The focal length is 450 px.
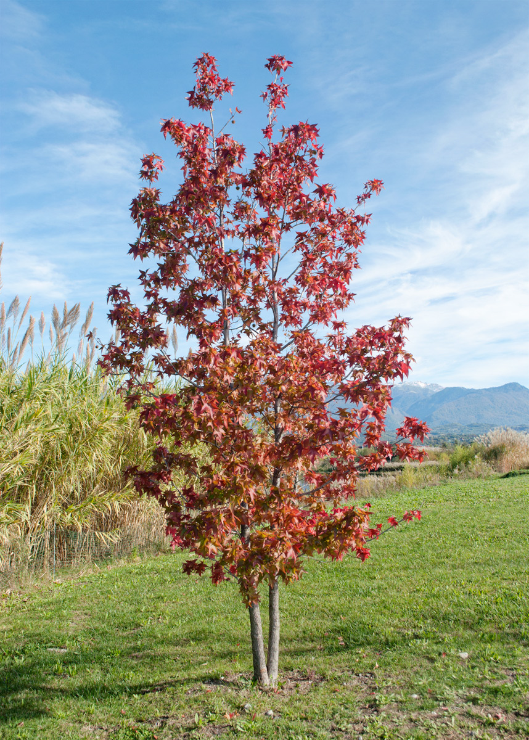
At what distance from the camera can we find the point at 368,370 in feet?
11.4

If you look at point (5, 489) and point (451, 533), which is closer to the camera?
point (5, 489)

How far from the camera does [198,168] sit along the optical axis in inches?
153

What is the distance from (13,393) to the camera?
23.5 ft

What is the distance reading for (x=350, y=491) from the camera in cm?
410

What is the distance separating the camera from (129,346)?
13.3 feet

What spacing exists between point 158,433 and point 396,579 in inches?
178

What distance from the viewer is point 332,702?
3.49m

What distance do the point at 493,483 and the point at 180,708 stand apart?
542 inches

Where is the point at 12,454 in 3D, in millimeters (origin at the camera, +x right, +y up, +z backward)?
(-3770, -1257, -6770)

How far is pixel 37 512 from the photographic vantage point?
23.0ft

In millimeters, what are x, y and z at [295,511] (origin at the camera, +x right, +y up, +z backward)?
(220, -1020, -3270)

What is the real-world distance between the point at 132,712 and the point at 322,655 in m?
1.78

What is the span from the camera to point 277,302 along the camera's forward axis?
4.23 metres

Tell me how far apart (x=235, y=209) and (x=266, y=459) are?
90.9 inches

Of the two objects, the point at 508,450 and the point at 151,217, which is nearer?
the point at 151,217

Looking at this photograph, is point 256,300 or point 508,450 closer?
point 256,300

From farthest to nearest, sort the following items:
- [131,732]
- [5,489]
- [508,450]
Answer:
[508,450] → [5,489] → [131,732]

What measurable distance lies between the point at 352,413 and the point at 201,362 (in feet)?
4.02

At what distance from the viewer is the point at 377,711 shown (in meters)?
3.33

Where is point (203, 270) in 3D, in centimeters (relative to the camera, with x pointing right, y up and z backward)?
(-53, 87, -397)

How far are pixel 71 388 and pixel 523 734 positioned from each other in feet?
25.2

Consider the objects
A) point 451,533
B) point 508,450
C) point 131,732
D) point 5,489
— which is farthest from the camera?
point 508,450
